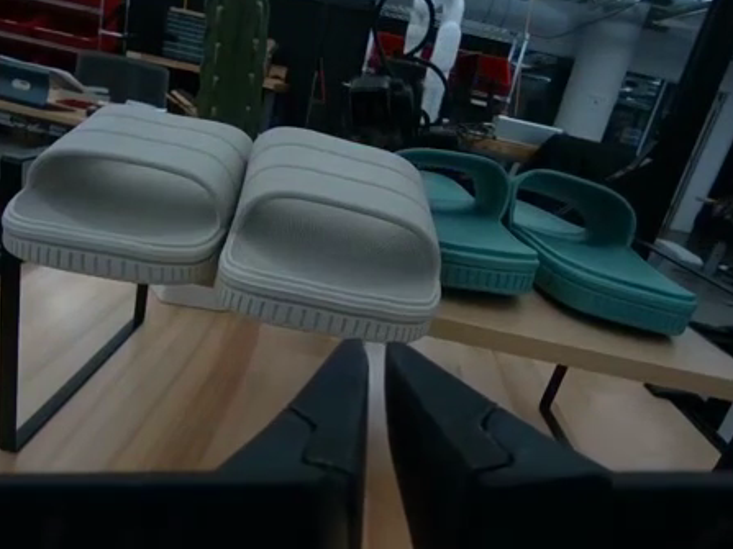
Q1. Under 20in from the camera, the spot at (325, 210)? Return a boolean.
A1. true

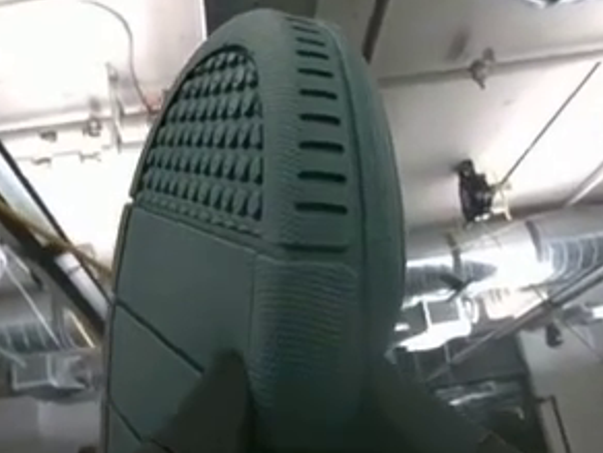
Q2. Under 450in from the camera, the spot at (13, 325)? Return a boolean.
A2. true

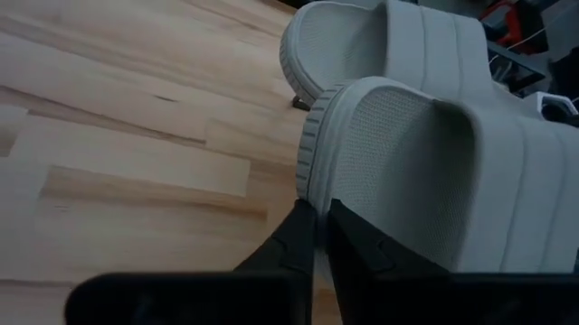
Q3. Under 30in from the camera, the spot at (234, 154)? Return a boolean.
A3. true

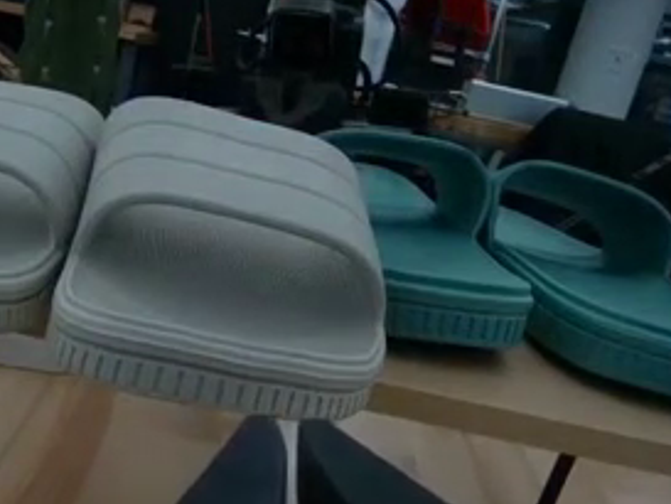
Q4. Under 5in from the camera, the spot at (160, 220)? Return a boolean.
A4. false

